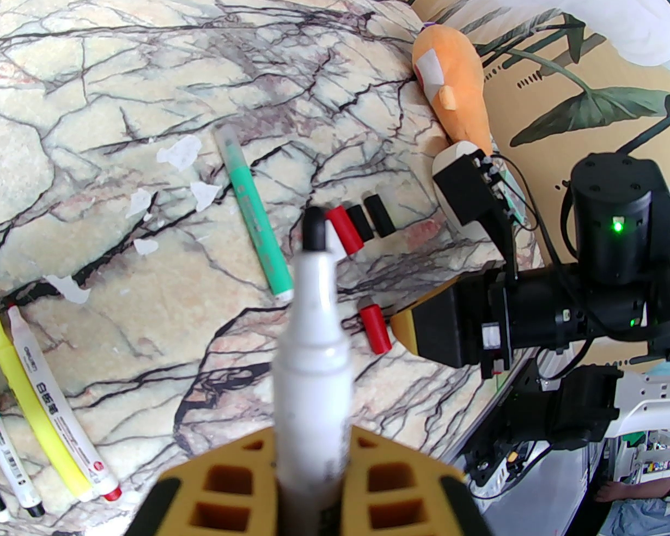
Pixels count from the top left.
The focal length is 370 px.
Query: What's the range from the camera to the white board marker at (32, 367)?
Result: Around 13.3cm
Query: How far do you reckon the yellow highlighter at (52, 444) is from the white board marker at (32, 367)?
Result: Around 4.4cm
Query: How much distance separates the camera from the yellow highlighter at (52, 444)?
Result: Around 12.9cm
